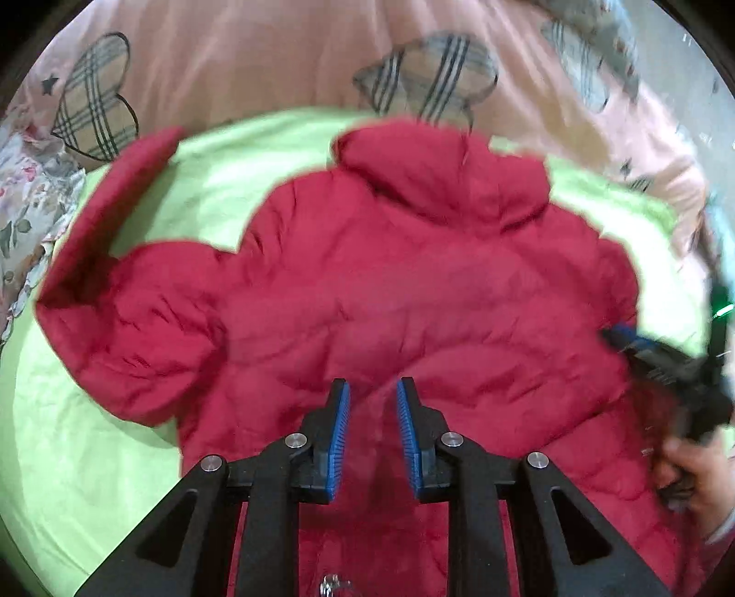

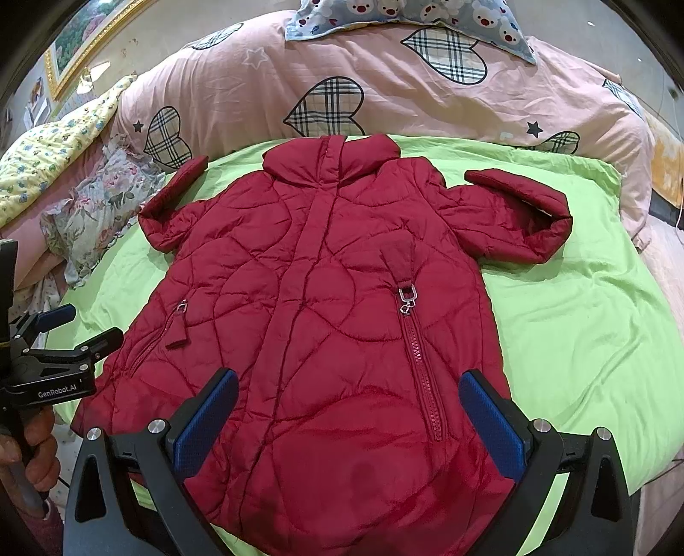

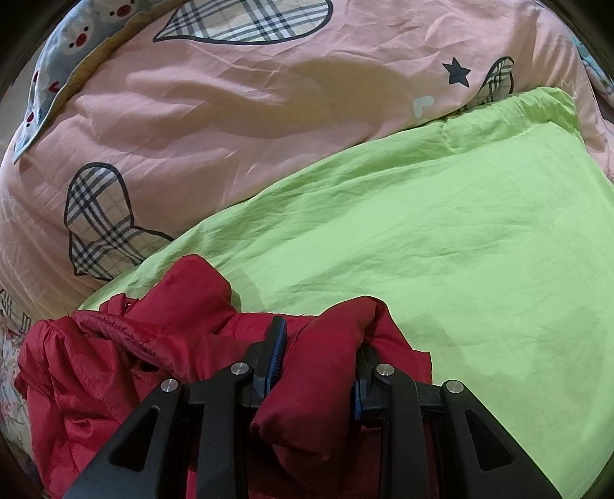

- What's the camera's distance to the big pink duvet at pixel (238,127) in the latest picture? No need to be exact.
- About 8 inches from the camera.
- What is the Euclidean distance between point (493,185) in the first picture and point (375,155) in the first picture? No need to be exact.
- About 4 inches, straight-line.
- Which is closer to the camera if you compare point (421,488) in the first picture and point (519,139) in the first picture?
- Point (421,488) in the first picture is nearer.
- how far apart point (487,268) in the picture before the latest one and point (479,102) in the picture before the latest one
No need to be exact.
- Best guess: 16 inches.
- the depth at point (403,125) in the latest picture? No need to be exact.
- The depth is 9 inches.
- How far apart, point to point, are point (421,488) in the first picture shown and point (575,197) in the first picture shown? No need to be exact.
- Roughly 18 inches.
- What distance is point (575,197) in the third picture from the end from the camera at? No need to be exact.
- 13 inches.
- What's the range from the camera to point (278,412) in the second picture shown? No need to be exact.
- I'd estimate 9 inches.
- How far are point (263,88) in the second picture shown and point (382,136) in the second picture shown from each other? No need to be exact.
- About 12 inches, straight-line.
